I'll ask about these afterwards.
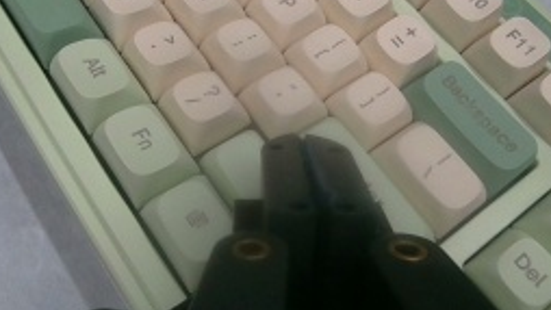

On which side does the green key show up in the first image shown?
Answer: Right
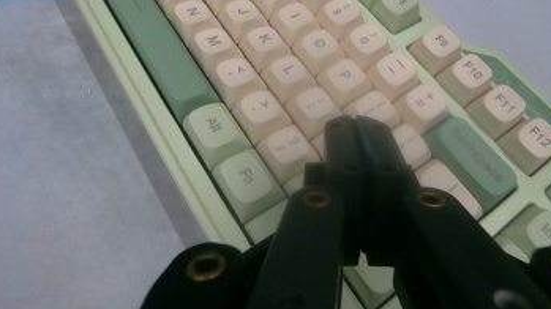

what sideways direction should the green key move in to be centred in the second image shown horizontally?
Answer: Left
